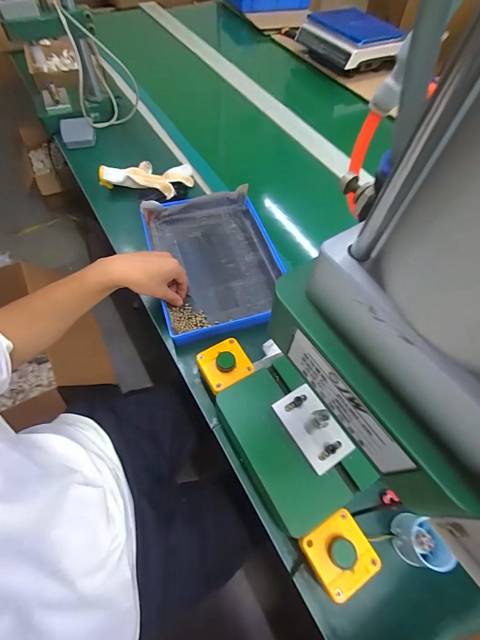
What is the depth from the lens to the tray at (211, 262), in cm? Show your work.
Edges: (201, 196), (233, 331)
Physical size parallel to the image plane ≈ 27.4 cm
Size in pixels = √((233 − 201)² + (331 − 196)²) = 139 px
Focal length ≈ 310 px
Distance = focal length × physical size ÷ size in pixels = 310 × 27.4 ÷ 139 = 61.1 cm
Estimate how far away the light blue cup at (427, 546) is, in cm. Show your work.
Edges: (401, 512), (443, 573)
Physical size parallel to the image plane ≈ 9.1 cm
Size in pixels = √((443 − 401)² + (573 − 512)²) = 74 px
Distance = focal length × physical size ÷ size in pixels = 310 × 9.1 ÷ 74 = 38.1 cm
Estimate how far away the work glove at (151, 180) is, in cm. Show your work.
Edges: (98, 175), (194, 183)
Physical size parallel to the image plane ≈ 23.1 cm
Size in pixels = √((194 − 98)² + (183 − 175)²) = 96 px
Distance = focal length × physical size ÷ size in pixels = 310 × 23.1 ÷ 96 = 74.6 cm
